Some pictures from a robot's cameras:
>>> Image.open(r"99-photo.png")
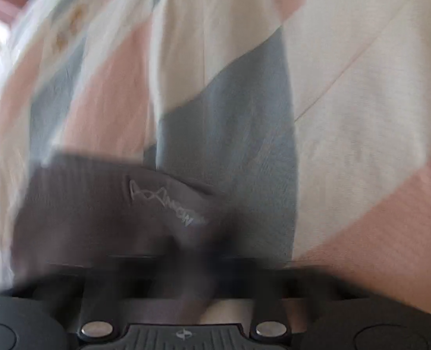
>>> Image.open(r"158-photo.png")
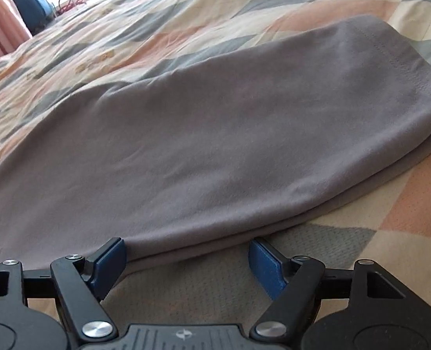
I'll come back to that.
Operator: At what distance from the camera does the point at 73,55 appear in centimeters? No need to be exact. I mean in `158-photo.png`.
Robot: 62 cm
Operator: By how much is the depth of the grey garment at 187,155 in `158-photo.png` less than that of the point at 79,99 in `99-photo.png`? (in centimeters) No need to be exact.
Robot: 3 cm
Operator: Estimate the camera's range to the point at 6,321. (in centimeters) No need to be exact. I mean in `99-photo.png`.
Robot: 5 cm
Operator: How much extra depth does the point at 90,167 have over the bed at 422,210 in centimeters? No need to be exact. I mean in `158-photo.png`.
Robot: 9 cm
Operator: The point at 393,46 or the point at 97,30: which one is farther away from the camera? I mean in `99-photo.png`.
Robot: the point at 97,30
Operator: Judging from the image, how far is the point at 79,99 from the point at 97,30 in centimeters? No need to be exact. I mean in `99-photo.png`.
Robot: 9 cm
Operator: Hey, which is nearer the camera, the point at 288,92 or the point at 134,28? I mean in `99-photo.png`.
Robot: the point at 288,92
